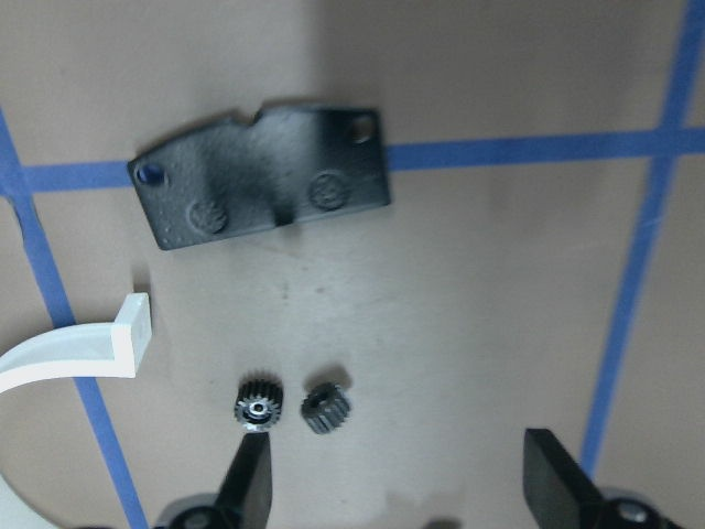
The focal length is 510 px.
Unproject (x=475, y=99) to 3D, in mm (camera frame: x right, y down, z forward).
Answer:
(42, -59, 181)

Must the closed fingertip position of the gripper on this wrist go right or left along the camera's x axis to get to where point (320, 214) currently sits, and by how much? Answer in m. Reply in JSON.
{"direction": "left", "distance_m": 0.025}

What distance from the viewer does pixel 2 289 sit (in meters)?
0.209

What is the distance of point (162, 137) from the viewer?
0.183 meters

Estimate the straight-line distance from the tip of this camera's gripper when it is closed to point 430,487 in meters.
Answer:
0.130

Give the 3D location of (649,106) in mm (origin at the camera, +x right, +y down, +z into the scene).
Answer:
(106, -58, 184)

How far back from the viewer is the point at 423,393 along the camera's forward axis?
24.3cm

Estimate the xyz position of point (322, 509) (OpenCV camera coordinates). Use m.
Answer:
(-0.018, 0.132, 0.277)

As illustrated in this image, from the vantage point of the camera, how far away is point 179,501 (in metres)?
0.270

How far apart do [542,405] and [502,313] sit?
0.059 metres

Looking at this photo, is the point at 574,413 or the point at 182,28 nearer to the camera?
the point at 182,28

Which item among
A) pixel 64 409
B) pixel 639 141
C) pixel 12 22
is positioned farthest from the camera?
pixel 64 409

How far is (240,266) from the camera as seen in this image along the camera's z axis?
0.208 m

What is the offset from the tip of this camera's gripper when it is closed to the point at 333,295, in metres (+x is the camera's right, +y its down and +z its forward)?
(-0.022, -0.045, 0.056)

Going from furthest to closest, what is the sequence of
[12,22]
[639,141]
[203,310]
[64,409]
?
[64,409] > [203,310] > [639,141] > [12,22]

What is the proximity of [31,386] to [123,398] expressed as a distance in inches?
1.62

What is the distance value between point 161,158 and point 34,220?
63 mm

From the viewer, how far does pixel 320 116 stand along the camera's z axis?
0.172m

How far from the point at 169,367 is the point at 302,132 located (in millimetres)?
125

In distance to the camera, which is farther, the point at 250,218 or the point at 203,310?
the point at 203,310

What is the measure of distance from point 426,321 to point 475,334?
24mm

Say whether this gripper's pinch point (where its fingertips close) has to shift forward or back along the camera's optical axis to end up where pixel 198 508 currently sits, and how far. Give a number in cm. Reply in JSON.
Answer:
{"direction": "back", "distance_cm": 5.2}

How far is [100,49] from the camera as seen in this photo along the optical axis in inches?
6.64

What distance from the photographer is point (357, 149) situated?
177 mm

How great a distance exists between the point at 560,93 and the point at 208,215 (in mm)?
133

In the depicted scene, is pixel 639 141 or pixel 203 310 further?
pixel 203 310

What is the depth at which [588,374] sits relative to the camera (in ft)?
0.790
